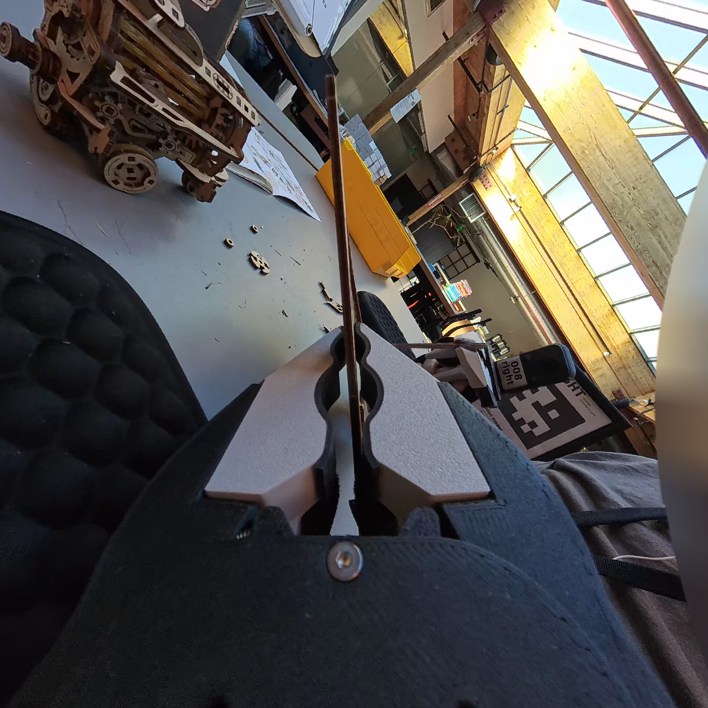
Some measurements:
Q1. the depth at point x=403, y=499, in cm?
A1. 6.8 cm

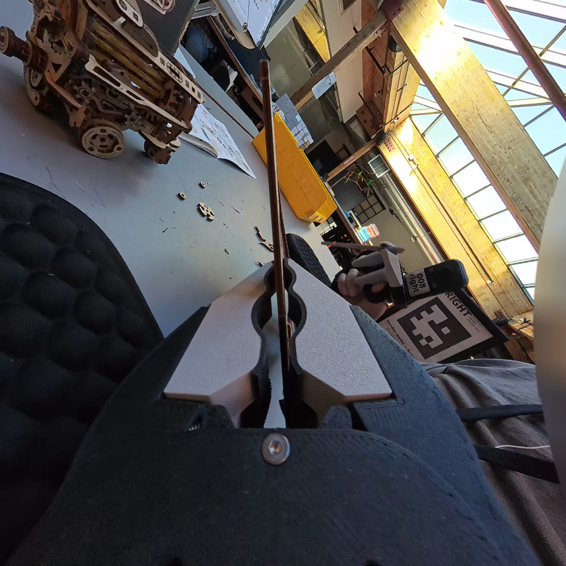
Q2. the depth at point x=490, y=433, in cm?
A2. 24.1 cm

